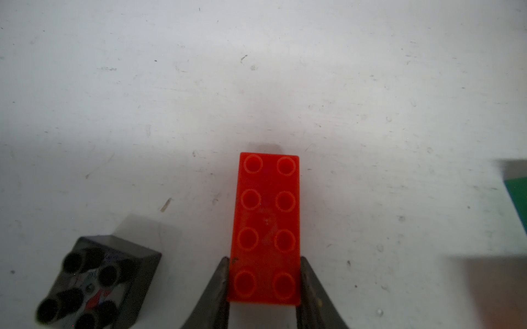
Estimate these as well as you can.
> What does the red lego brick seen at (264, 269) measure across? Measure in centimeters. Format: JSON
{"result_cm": 3.0}
